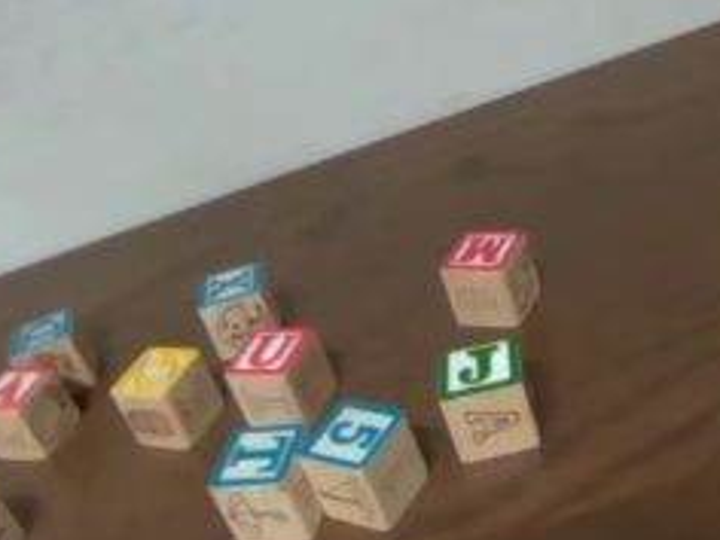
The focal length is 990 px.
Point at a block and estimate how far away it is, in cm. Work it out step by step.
Pixel: (364, 462)
Endpoints: (335, 516), (399, 409)
Span in pixels = √((399 - 335)² + (516 - 409)²) = 125 px
Actual span ≈ 4.4 cm
Depth = focal length · actual span / span in pixels = 990 · 4.4 / 125 = 34.8 cm
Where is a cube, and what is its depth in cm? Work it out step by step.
Pixel: (260, 489)
Endpoints: (211, 490), (309, 483)
Span in pixels = √((309 - 211)² + (490 - 483)²) = 98 px
Actual span ≈ 3.4 cm
Depth = focal length · actual span / span in pixels = 990 · 3.4 / 98 = 34.3 cm
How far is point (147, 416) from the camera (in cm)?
40.9
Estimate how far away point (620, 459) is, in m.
0.337
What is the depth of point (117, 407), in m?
0.454
